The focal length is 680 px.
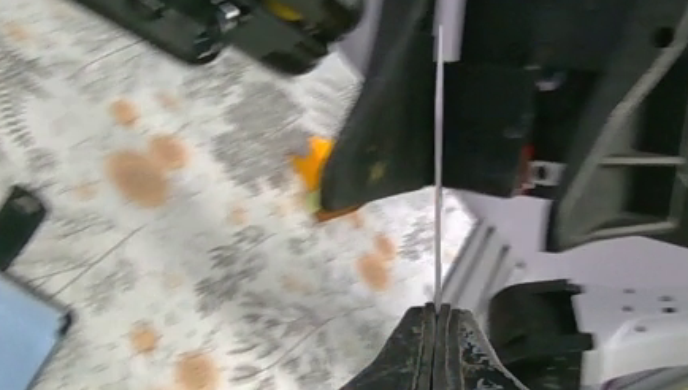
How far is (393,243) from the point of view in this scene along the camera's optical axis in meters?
0.663

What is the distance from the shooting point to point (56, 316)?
38.3 cm

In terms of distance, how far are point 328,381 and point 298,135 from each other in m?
0.245

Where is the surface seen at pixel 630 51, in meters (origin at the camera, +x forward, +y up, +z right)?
(0.205, 0.045, 0.089)

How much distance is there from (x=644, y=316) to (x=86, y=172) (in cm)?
38.8

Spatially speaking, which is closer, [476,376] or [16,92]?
[476,376]

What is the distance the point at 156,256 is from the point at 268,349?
98 mm

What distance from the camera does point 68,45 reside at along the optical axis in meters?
0.515

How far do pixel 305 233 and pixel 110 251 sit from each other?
0.584ft

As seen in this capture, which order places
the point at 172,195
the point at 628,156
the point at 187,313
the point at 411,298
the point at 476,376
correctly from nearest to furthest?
the point at 476,376 → the point at 628,156 → the point at 187,313 → the point at 172,195 → the point at 411,298

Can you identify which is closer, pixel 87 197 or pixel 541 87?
pixel 541 87

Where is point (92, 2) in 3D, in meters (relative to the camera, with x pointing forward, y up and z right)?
(0.540, 0.140, -0.181)

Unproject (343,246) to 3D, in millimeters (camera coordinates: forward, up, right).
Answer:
(602, -46, 1)

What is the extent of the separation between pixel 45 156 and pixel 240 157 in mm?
160

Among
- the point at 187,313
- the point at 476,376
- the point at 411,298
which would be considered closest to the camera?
the point at 476,376

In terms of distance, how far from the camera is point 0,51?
0.471 metres

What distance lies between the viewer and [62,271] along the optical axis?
1.345 ft

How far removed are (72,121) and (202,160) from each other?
0.097 m

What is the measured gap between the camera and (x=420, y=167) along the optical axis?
26.0cm

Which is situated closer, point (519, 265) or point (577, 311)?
point (577, 311)

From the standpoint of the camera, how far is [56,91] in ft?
1.586

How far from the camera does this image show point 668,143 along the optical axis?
222 millimetres

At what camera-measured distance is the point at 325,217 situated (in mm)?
603
